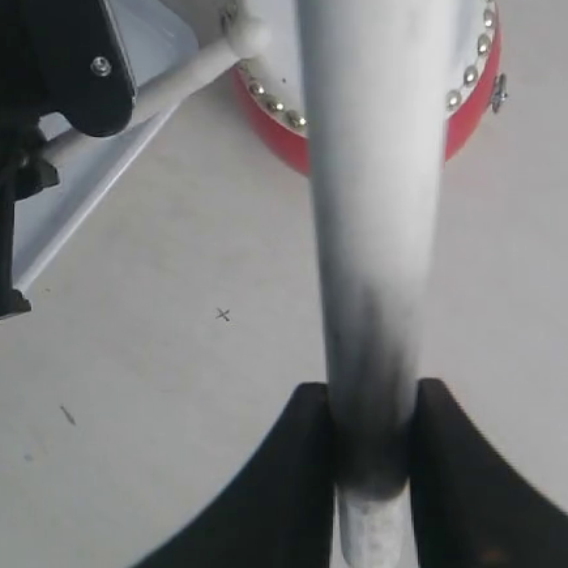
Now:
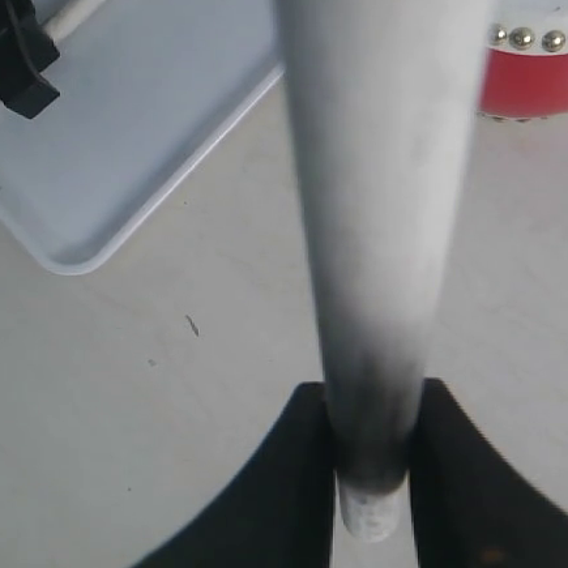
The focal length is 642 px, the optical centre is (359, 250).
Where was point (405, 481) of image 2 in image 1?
on the gripper
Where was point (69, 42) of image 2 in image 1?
out of view
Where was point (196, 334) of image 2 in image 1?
[72, 424]
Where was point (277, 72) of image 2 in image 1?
[131, 149]
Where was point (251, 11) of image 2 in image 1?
hidden
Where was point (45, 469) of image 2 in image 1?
out of view
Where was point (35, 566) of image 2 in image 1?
out of view
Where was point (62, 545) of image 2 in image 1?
out of view
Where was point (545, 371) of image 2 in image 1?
hidden
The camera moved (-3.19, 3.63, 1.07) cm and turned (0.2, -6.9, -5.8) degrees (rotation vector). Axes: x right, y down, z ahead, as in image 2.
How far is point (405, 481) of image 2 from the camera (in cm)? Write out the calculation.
Same point in image 1: it moves with the camera, so can't triangulate
Depth by eye: about 11.5 cm
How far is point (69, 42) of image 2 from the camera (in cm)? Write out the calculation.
Same point in image 1: out of view, so can't triangulate
Depth by eye: about 40.9 cm
